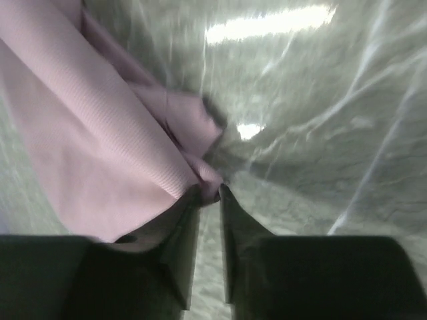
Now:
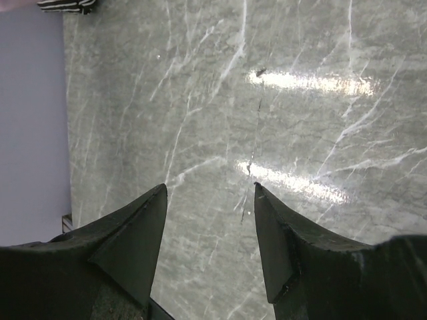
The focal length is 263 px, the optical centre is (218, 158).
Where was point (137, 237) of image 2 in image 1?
on the gripper
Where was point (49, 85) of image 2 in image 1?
out of view
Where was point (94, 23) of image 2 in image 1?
out of view
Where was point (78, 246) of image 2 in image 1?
on the gripper
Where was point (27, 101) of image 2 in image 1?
out of view
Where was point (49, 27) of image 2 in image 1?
out of view
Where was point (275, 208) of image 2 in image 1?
on the gripper
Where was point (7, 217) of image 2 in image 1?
out of view
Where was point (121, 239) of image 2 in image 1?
on the gripper
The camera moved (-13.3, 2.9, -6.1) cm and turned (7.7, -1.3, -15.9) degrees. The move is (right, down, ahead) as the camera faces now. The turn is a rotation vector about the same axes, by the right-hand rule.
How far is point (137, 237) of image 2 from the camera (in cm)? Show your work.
Match in image 1: it moves with the camera, so can't triangulate
Depth by eye ≈ 9.7 cm
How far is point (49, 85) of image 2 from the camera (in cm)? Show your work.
Match in image 1: out of view, so can't triangulate
Depth by eye ≈ 60.2 cm
